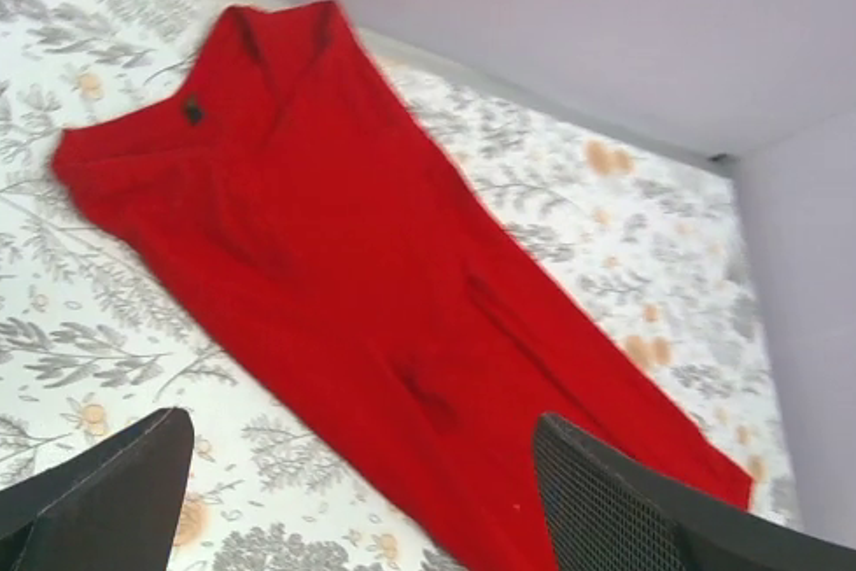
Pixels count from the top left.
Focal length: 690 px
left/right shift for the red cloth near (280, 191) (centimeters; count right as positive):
-5.6
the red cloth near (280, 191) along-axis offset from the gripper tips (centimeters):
29.3
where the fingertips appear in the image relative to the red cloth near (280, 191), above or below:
below
